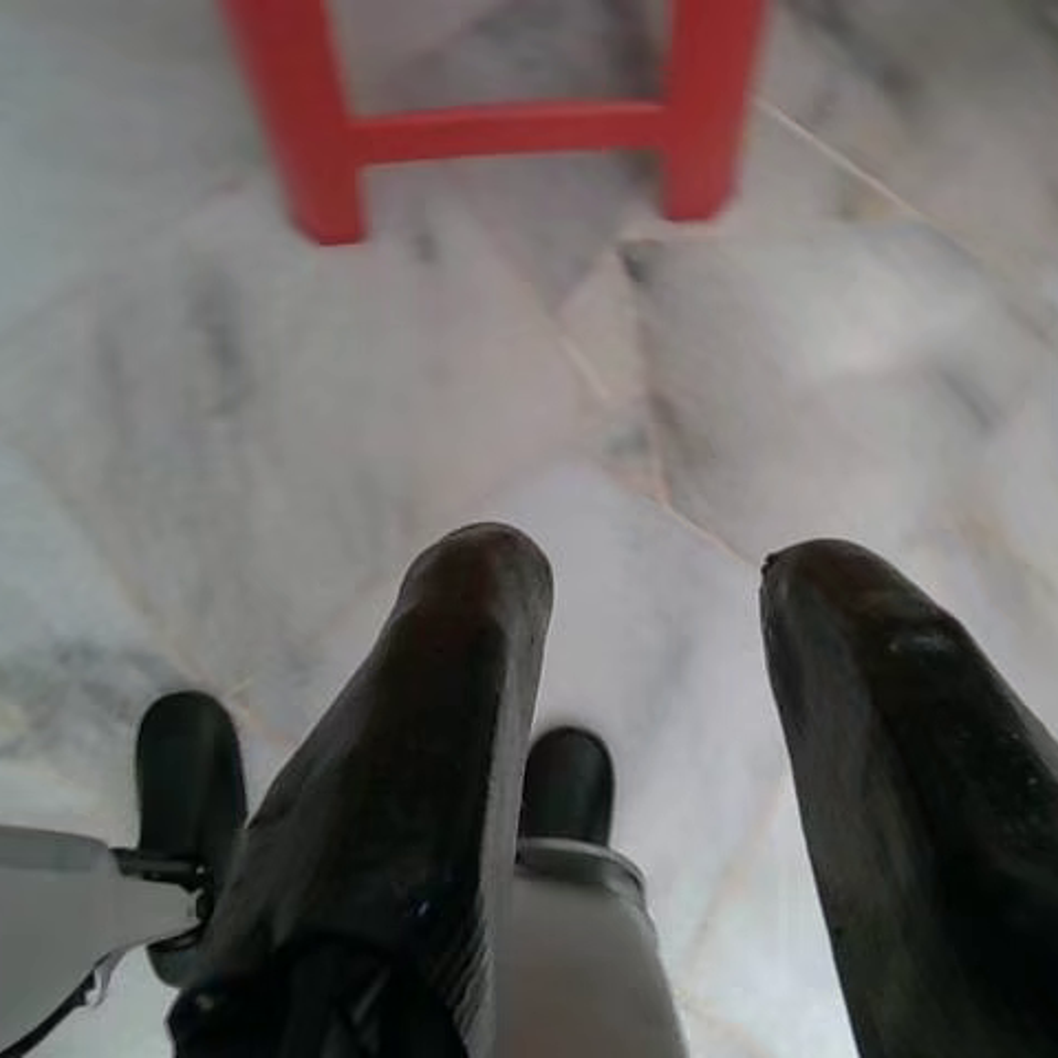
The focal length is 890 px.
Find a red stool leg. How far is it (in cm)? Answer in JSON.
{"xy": [706, 49], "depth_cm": 52.3}
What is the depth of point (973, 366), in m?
0.698
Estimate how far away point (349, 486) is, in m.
0.657
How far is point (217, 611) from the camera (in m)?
0.641
